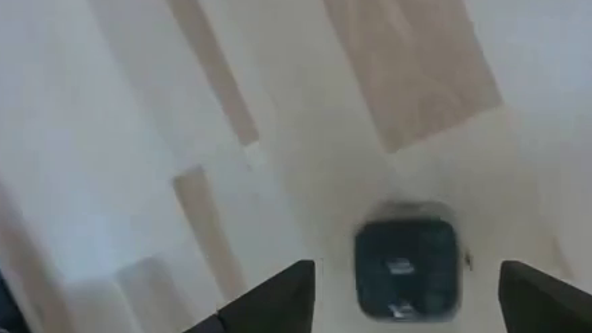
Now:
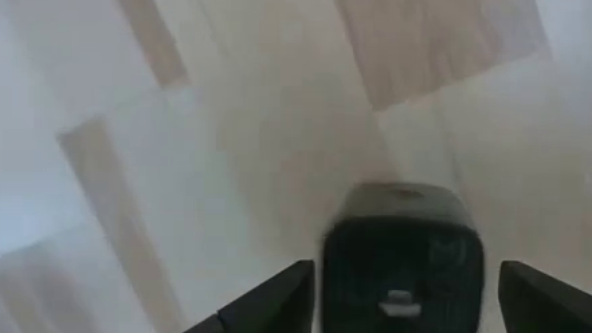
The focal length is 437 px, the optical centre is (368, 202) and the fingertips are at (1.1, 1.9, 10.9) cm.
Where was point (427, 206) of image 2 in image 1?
[420, 211]
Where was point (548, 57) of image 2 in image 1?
[504, 110]
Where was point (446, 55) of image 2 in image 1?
[433, 113]
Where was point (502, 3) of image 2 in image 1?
[469, 76]
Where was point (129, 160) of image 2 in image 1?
[219, 194]
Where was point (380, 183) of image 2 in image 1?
[393, 201]
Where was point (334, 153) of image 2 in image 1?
[360, 183]
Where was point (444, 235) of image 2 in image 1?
[429, 229]
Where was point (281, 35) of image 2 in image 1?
[321, 106]
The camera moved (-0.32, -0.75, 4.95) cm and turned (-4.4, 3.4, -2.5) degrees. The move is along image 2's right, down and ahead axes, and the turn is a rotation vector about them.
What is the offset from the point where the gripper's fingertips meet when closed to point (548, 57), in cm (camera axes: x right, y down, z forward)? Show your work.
Same point in image 1: (504, 110)
Lens distortion: small
Without the rotation = (504, 110) rotated by (4.4, -3.4, 2.5) degrees = (483, 82)
Shift in x = 483 - 548 = -65 px
Pixels from centre = 483 - 368 = 115 px
Depth = (focal length * move right - pixels from centre * move ahead) / shift = (437 * (-0.32) - 115 * 4.95) / (-65) = (-139.84 - 569.25) / (-65) = -709.09 / (-65) = 10.9 cm
Right of the camera = (x - centre x) * depth / focal length = (548 - 368) * 10.9 / 437 = 4.5 cm
Down from the camera = (y - centre y) * depth / focal length = (57 - 202) * 10.9 / 437 = -3.6 cm
From the fingertips = (right, down, depth) - fingertips = (4.5, -3.6, 10.9) - (1.1, 1.9, 10.9) = (3.4, -5.5, 0.0) cm
Is that point where the fingertips would close? no
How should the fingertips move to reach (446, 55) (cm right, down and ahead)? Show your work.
Same point in image 1: (433, 113)
Lens distortion: small
Without the rotation = (433, 113) rotated by (4.4, -3.4, 2.5) degrees = (412, 81)
Shift in x = 412 - 446 = -34 px
Pixels from centre = 412 - 368 = 44 px
Depth = (focal length * move right - pixels from centre * move ahead) / shift = (437 * (-0.32) - 44 * 4.95) / (-34) = (-139.84 - 217.8) / (-34) = -357.64 / (-34) = 10.5 cm
Right of the camera = (x - centre x) * depth / focal length = (446 - 368) * 10.5 / 437 = 1.9 cm
Down from the camera = (y - centre y) * depth / focal length = (55 - 202) * 10.5 / 437 = -3.5 cm
From the fingertips = (right, down, depth) - fingertips = (1.9, -3.5, 10.5) - (1.1, 1.9, 10.9) = (0.8, -5.4, -0.4) cm
Is that point where the fingertips would close? no
